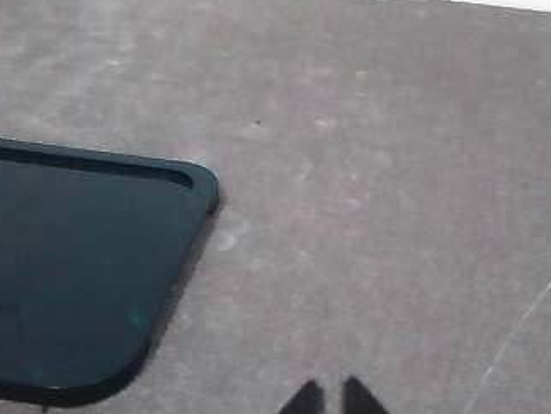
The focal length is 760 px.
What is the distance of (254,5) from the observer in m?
0.630

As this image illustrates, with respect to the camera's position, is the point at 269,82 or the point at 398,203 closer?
the point at 398,203

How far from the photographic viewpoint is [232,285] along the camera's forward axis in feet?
1.075

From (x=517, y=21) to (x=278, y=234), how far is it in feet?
1.261

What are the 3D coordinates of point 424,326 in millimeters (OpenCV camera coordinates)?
(61, 49, 310)

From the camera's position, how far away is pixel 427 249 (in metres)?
0.356

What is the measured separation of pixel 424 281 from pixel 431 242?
3.1 cm

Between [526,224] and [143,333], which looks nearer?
[143,333]

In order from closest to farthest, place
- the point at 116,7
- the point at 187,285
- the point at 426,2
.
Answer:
the point at 187,285 → the point at 116,7 → the point at 426,2

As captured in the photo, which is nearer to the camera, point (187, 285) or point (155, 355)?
point (155, 355)

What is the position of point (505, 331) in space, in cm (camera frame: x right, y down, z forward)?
(9.5, 5.1, 31.0)

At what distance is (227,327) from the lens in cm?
30.4

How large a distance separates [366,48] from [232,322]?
31.7cm

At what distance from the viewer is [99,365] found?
0.280 m

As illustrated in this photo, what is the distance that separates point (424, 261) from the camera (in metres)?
0.348

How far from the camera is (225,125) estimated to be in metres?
0.452

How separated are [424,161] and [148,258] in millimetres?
173

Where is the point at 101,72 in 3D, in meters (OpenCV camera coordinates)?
(-0.111, -0.086, 0.502)

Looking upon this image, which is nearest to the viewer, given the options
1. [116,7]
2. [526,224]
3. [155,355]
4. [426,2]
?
[155,355]

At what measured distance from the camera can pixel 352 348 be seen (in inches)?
11.72

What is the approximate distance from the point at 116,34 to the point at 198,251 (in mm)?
266

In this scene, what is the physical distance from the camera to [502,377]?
288mm

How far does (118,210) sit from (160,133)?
8.2 centimetres
